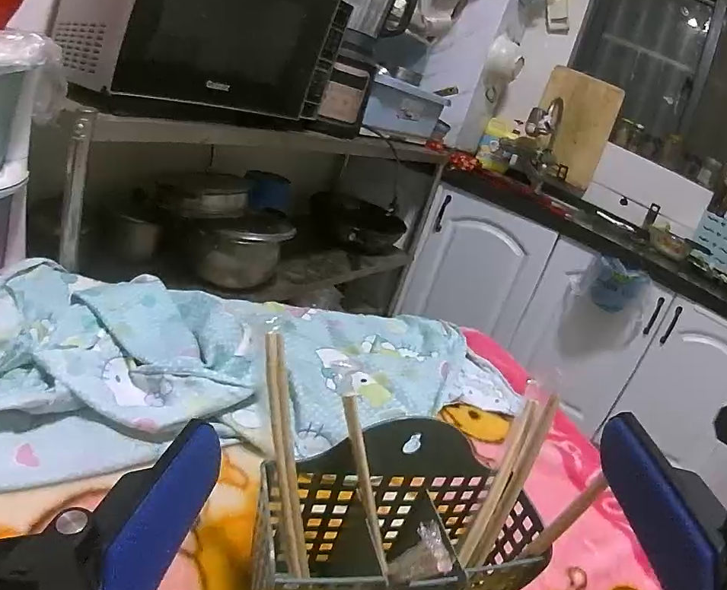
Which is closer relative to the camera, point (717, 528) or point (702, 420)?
point (717, 528)

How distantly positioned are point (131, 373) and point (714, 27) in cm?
236.8

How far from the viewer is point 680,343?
1.188 metres

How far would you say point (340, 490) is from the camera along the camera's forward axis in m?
0.276

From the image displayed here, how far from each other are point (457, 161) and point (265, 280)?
772 mm

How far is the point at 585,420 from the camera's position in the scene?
1409 millimetres

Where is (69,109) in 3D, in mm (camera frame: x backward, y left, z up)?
(-500, 395, 243)

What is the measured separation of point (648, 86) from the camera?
5.442 ft

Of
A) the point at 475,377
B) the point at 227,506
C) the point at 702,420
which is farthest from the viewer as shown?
the point at 702,420

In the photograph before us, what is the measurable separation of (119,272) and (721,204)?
2.034 metres

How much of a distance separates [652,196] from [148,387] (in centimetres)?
188.2

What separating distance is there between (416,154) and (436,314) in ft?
1.927

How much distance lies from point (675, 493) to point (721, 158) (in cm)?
210.1

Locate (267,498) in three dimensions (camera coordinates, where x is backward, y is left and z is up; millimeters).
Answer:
(-237, 54, -111)

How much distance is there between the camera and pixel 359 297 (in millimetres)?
1664

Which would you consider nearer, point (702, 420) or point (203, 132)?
point (203, 132)

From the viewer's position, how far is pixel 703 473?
3.926ft

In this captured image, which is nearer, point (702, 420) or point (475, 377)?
point (475, 377)

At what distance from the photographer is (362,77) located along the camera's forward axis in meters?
0.957

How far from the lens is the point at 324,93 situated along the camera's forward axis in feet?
2.950

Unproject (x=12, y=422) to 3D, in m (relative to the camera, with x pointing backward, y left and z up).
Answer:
(-0.313, 0.308, -0.108)

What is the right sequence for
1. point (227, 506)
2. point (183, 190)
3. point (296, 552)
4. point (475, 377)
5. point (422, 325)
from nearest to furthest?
point (296, 552)
point (227, 506)
point (475, 377)
point (422, 325)
point (183, 190)

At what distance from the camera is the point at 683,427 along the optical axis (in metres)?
1.225
